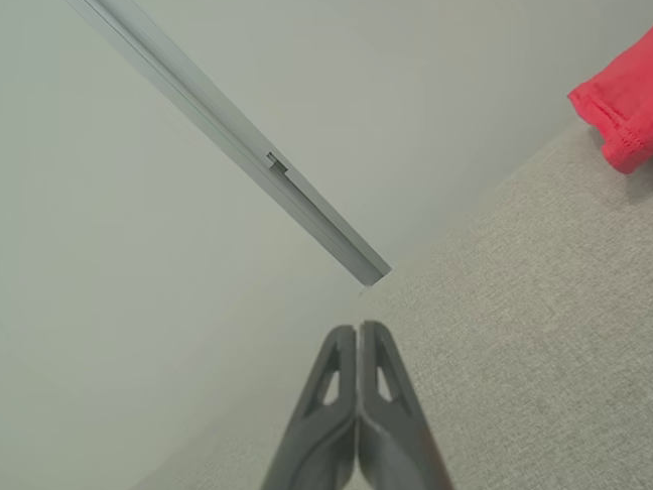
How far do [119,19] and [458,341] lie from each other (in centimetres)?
63.1

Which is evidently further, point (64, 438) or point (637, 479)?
point (64, 438)

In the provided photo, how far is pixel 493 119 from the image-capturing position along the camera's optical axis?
69.8 cm

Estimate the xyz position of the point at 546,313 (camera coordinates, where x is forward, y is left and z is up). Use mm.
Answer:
(260, -118, -36)

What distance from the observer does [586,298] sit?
247 millimetres

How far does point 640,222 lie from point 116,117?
0.691 meters

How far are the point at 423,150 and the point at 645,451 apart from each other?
59.0 centimetres

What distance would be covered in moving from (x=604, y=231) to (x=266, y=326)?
658 mm

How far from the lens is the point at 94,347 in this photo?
2.951 feet

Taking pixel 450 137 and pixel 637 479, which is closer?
pixel 637 479

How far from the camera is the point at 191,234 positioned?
2.645 feet

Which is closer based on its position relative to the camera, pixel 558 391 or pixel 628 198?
pixel 558 391

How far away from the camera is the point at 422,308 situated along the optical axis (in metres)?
0.362

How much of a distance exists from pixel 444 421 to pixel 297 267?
22.64 inches

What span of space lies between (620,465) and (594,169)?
0.221 meters

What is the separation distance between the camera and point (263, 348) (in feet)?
2.876

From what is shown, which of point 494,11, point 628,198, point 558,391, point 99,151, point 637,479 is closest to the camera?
point 637,479

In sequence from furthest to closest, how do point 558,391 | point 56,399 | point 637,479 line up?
point 56,399 → point 558,391 → point 637,479

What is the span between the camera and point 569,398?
210 millimetres

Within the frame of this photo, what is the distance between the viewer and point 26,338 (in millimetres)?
900

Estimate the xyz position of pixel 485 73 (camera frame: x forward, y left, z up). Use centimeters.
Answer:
(67.6, -21.1, 22.7)

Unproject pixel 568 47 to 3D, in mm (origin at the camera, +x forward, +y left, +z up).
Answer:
(656, -314, 255)

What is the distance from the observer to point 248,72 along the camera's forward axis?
70.1 cm
